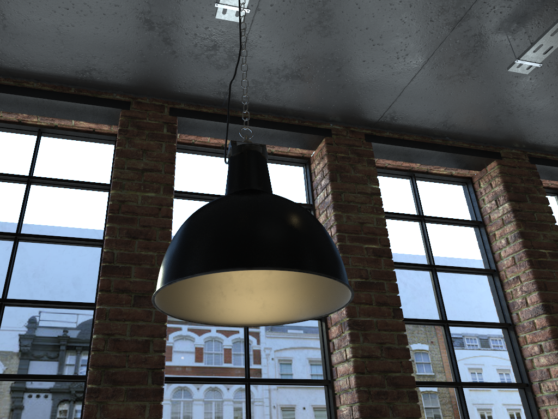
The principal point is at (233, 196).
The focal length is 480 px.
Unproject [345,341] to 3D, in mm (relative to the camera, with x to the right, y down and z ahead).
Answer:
(559, 718, 2395)

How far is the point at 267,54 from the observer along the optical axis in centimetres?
248

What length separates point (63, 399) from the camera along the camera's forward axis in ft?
7.19

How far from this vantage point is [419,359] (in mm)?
2696

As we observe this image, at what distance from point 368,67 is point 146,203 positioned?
4.50ft

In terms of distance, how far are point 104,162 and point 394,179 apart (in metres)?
1.91

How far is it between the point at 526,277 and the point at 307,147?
1.51 meters

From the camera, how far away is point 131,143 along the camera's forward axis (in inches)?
101

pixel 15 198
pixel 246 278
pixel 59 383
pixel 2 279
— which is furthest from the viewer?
pixel 15 198

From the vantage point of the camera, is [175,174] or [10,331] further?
[175,174]

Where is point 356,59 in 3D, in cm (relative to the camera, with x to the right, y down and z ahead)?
(64, -72, 251)

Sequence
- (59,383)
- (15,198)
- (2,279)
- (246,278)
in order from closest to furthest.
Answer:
(246,278) < (59,383) < (2,279) < (15,198)

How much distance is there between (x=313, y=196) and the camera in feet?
9.81

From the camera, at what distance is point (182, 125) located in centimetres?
280

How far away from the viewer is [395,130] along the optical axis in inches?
121

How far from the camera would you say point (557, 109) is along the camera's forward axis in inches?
115

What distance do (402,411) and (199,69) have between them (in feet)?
6.46

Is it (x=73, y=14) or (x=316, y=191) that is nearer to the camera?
(x=73, y=14)

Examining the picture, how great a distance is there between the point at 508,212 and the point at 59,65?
2818mm

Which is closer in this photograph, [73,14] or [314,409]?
[73,14]

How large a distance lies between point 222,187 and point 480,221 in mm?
1771

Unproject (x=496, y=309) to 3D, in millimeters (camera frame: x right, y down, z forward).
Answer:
(1629, 696, 2974)

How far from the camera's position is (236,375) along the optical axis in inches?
95.4
